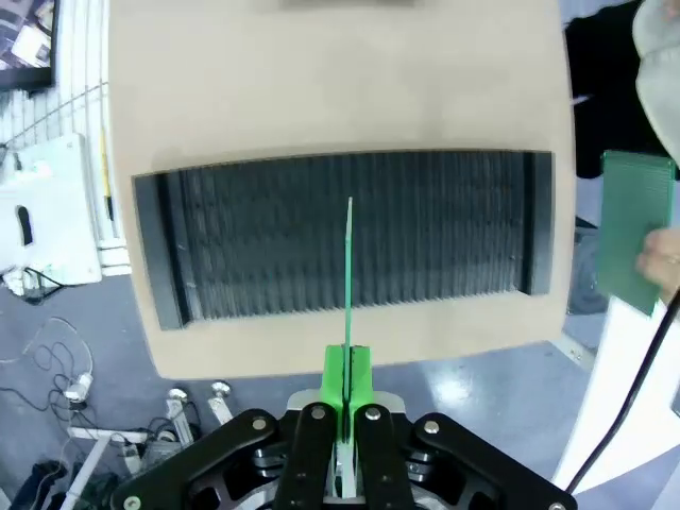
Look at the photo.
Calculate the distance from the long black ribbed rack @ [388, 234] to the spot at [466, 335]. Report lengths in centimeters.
18.9 centimeters
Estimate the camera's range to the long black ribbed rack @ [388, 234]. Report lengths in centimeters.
42.7 centimeters
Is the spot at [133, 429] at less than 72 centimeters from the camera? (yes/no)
No
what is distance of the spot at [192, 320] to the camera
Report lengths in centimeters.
43.2 centimeters
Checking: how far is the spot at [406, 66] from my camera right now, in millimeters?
397 millimeters
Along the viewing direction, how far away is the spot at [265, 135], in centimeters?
40.6 centimeters
